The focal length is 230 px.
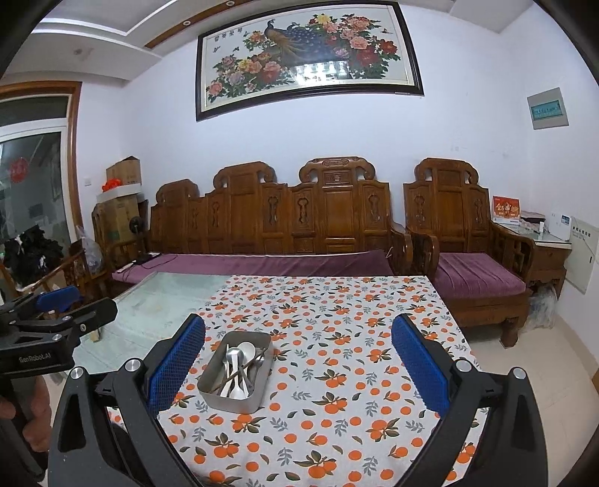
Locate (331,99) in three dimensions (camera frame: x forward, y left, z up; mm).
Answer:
(1361, -239, 1089)

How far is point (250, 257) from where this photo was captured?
5.228 ft

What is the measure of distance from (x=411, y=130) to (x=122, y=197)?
2487mm

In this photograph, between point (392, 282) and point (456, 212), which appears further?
point (456, 212)

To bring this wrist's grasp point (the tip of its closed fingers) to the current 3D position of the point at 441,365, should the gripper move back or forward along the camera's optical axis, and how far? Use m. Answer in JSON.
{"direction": "back", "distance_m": 0.061}

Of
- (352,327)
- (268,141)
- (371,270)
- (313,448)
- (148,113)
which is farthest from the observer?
(148,113)

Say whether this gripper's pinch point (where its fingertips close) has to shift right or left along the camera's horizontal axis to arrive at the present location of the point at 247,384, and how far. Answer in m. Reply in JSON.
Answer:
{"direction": "left", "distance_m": 0.108}

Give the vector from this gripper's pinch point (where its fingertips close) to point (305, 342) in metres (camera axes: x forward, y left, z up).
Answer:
(0.439, -0.018, -0.195)

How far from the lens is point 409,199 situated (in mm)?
1405

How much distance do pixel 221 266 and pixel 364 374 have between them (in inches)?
48.38

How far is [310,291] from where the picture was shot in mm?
833

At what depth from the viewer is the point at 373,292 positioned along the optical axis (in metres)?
0.78

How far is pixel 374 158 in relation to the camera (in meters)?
1.43

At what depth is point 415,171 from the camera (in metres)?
1.37

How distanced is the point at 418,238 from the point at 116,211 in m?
2.35

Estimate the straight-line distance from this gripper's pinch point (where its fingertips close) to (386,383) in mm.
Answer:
404

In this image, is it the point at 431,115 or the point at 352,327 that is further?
the point at 431,115

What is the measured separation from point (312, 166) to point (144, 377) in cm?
160.1

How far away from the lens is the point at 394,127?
132.9cm

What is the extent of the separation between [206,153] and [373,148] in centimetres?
131.0

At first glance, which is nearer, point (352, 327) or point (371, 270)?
point (352, 327)

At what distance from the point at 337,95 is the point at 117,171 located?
215.8 cm

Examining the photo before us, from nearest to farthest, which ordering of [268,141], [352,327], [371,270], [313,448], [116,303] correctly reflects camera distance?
[313,448]
[352,327]
[116,303]
[371,270]
[268,141]

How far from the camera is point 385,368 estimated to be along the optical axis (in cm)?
44.4

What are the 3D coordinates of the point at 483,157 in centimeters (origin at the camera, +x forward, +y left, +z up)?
(118.6, -138.0, 70.9)

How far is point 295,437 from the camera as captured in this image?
30.6cm

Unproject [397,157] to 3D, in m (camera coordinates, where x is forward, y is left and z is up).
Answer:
(1.386, -0.685, 0.658)
